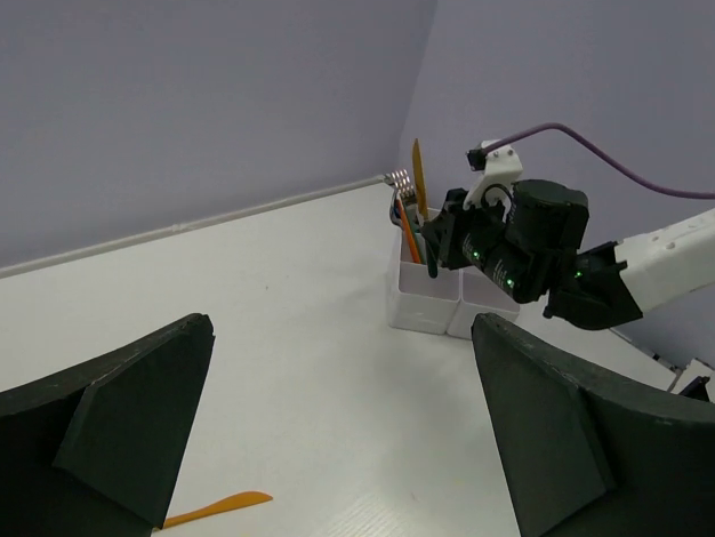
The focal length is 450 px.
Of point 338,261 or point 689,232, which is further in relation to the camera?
point 338,261

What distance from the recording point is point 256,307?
65.7 cm

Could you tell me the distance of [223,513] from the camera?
1.398 feet

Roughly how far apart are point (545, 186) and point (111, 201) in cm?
62.8

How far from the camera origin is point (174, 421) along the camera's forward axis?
0.399 ft

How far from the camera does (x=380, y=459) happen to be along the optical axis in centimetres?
50.2

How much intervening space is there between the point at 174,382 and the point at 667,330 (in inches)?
34.29

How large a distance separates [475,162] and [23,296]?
604 mm

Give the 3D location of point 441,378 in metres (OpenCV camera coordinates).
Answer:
(0.116, 0.152, 0.616)

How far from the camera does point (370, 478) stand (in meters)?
0.48

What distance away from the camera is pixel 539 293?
0.46m

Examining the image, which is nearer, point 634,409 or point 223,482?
point 634,409

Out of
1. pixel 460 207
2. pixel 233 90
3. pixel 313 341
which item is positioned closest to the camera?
pixel 460 207

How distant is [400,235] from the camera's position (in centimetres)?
69.0

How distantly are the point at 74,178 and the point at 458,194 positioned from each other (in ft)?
1.78

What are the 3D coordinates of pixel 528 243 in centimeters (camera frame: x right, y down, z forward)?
(16.5, -2.4, 43.1)

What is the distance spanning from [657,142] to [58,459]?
829 mm

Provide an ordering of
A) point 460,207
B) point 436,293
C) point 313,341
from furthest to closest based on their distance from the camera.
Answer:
point 436,293, point 313,341, point 460,207

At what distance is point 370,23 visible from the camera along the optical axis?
823 millimetres

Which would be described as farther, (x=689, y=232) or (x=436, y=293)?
(x=436, y=293)

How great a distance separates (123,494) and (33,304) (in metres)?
0.61

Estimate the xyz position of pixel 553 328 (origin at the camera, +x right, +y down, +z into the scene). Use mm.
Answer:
(331, 101, 750)

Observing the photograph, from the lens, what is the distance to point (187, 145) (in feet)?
2.39
